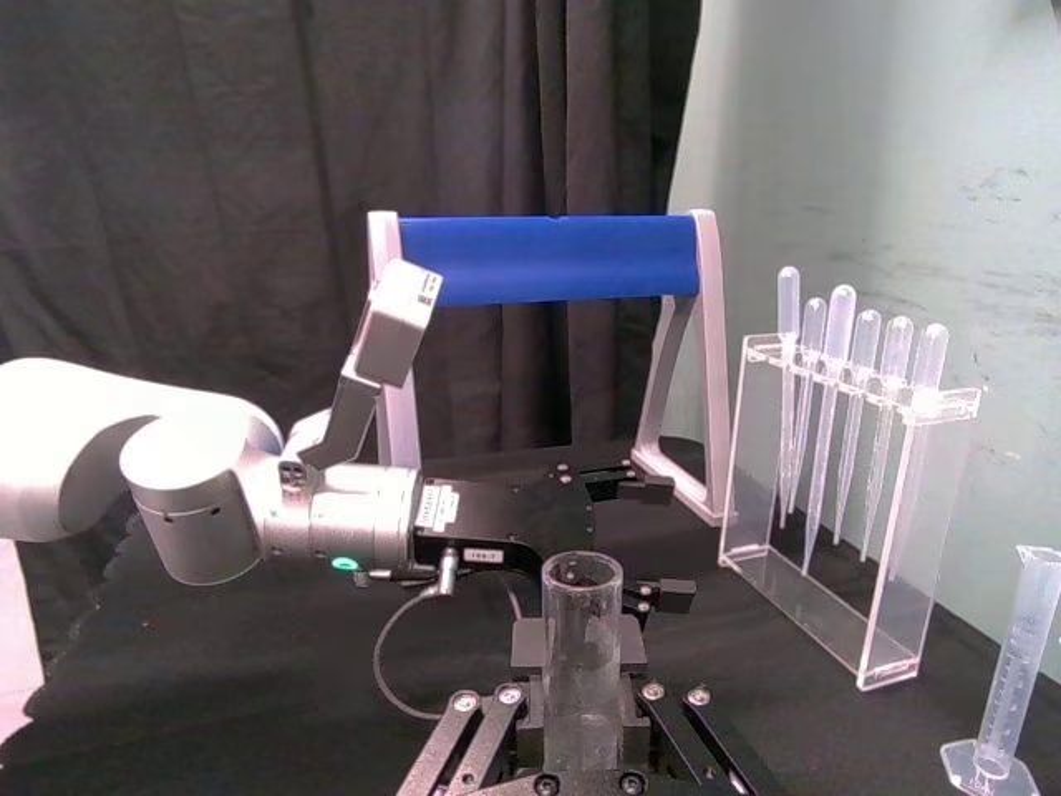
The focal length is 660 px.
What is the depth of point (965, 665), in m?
0.417
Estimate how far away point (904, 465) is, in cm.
35.4
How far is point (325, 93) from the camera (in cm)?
101.1
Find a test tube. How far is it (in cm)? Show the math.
Pixel: (584, 606)
Edges: (547, 661), (619, 661)
Size in the image = 619 − 547 = 72 px
Physical size ≈ 1.6 cm
Distance = focal length × physical size / size in the image = 660 × 1.6 / 72 = 14.7 cm
